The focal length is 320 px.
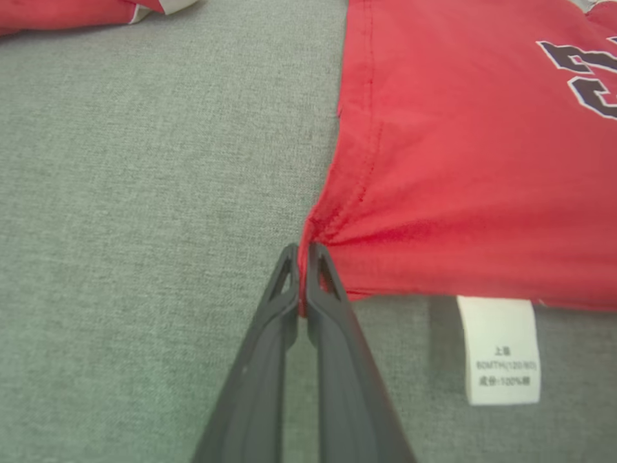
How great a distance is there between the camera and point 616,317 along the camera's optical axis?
4.62 inches

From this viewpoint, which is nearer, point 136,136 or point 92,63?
point 136,136

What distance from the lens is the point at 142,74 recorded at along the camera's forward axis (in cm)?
17.2

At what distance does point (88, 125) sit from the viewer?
0.488 feet

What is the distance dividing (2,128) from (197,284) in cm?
13.3

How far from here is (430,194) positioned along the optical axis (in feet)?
0.457

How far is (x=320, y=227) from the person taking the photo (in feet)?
0.406

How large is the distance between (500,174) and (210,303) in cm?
13.9

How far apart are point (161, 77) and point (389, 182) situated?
13.5 centimetres

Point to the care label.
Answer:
[499,350]

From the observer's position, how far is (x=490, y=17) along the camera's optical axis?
0.747ft

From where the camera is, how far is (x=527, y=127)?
0.164 m

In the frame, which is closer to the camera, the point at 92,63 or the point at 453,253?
the point at 453,253

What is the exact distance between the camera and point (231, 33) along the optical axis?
0.203 m

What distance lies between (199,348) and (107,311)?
3.7cm

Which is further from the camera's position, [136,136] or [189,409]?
[136,136]

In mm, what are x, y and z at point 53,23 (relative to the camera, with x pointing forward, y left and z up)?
(184, 155, 128)

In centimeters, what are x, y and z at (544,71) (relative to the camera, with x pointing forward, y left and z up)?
(19.1, -14.2, 9.7)
